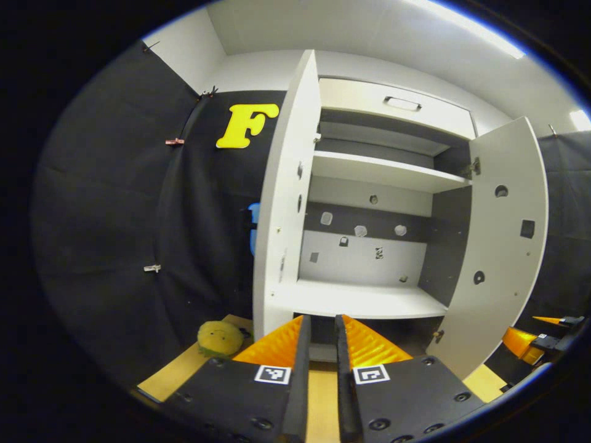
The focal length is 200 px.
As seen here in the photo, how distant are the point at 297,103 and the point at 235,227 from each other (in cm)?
64.3

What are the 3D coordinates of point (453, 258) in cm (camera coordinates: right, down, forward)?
(47.0, 12.6, 44.3)

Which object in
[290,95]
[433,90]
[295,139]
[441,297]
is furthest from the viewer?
[433,90]

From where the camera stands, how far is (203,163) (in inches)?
30.44

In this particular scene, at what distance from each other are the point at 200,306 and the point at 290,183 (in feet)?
2.927

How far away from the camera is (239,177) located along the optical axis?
2.509ft

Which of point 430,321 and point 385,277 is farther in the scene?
point 385,277

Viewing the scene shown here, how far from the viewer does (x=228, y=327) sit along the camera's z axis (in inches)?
26.24

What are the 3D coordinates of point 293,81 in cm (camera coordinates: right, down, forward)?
(-1.2, -22.0, 20.9)

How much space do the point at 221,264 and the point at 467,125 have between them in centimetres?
108.0

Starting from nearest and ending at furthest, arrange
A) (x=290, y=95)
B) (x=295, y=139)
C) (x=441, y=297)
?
(x=290, y=95)
(x=295, y=139)
(x=441, y=297)

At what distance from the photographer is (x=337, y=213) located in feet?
2.321

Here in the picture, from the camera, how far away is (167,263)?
30.62 inches

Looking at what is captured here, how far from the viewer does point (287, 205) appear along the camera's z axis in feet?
0.893

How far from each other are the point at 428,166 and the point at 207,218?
948mm

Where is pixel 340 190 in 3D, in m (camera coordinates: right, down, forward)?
(0.163, -0.131, 0.703)

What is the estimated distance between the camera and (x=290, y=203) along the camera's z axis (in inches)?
11.40

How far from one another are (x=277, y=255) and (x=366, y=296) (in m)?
0.474

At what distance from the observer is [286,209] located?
0.270m

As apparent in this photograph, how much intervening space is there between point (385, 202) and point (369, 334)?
0.672 metres

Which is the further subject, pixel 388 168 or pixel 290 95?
pixel 388 168

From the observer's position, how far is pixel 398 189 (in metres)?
0.668

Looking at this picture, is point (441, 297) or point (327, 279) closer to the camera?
point (441, 297)
